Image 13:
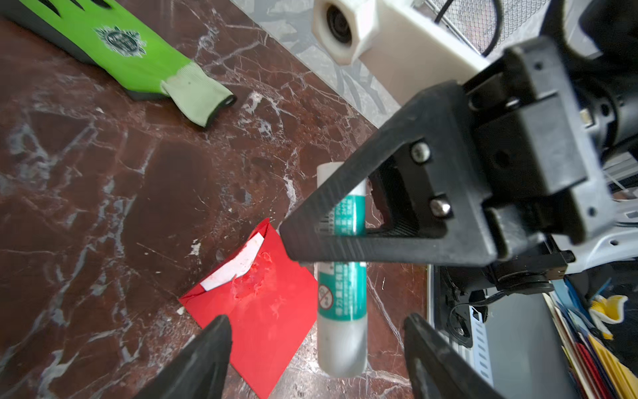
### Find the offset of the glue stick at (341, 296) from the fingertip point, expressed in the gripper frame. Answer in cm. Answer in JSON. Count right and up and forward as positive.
{"right_cm": 1.0, "up_cm": 0.9, "forward_cm": 0.6}

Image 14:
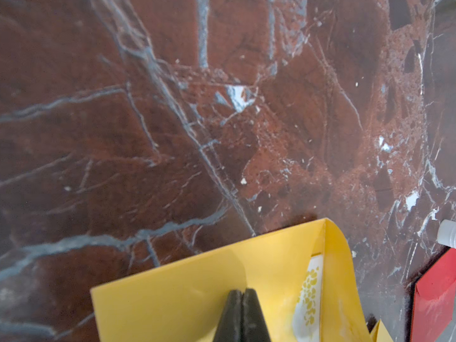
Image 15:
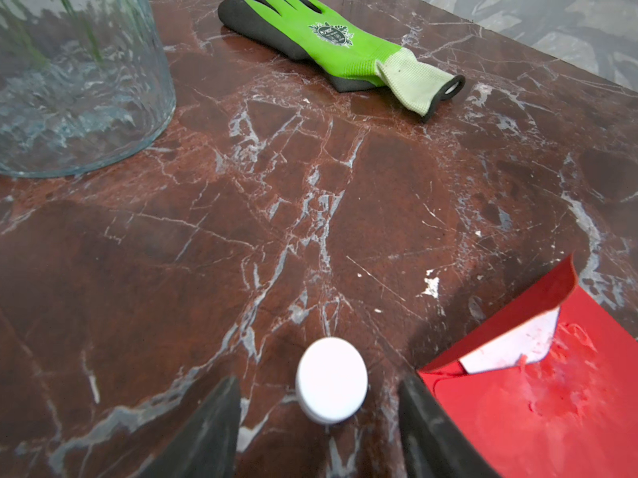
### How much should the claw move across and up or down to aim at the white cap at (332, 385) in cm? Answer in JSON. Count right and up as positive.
{"right_cm": 0.4, "up_cm": 0.8}

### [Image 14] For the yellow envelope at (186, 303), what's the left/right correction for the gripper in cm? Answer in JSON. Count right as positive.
{"right_cm": -2.2}

